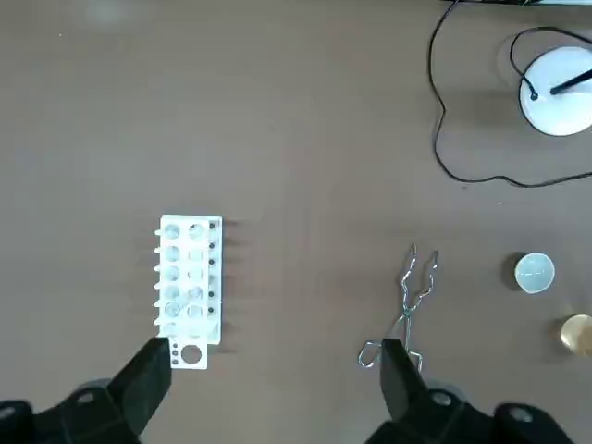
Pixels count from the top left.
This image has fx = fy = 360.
> Tell me the distance from the viewpoint to the small white dish near (x=535, y=268). Answer in a sentence.
The depth of the small white dish near (x=535, y=268) is 59.1 cm.
> Can you estimate how wide the small white dish near (x=535, y=268) actually is? Answer in a sentence.
From the image, the width of the small white dish near (x=535, y=268) is estimated at 6.7 cm.
